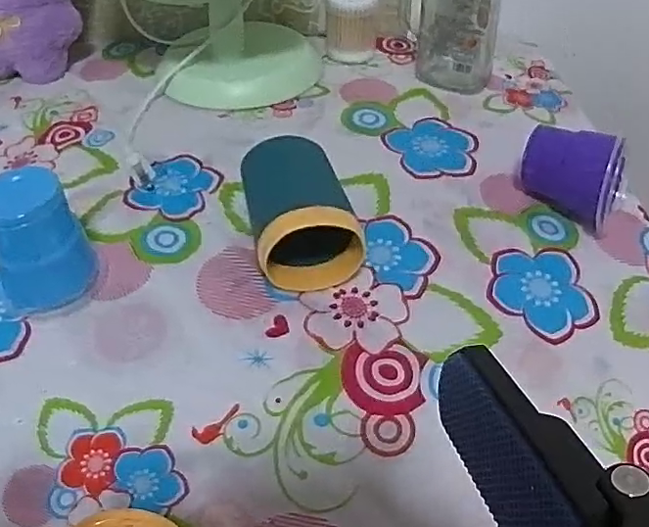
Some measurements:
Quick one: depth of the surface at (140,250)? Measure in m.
approximately 0.408 meters
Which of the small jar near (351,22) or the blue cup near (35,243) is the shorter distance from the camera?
the blue cup
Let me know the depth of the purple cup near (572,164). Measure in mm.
approximately 414 millimeters
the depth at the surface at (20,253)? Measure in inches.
approximately 12.7 inches
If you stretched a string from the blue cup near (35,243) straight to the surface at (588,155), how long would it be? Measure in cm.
approximately 37.7 centimeters
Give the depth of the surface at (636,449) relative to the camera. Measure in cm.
approximately 30.5 centimeters
